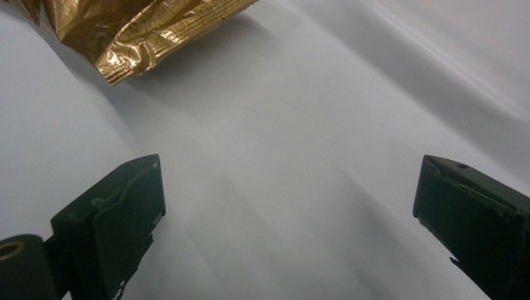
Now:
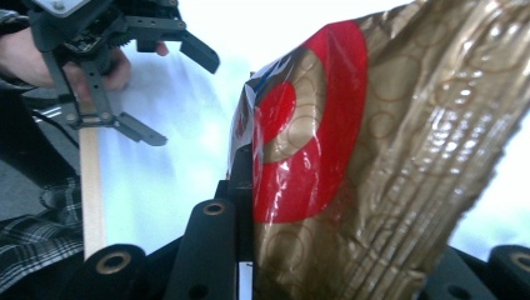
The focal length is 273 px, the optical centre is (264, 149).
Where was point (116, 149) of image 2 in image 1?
out of view
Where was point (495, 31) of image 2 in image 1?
out of view
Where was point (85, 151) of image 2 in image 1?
out of view
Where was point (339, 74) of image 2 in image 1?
out of view
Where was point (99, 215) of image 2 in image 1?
out of view
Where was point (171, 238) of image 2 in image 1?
out of view
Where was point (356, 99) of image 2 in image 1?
out of view
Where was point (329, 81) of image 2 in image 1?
out of view
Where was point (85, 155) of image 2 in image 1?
out of view
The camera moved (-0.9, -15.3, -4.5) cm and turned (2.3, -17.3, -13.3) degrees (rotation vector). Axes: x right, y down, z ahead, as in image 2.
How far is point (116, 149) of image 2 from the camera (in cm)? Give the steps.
Match in image 1: out of view, so can't triangulate
Depth ≈ 27.8 cm
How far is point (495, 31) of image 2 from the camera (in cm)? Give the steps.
Match in image 1: out of view, so can't triangulate
Depth ≈ 4.6 cm
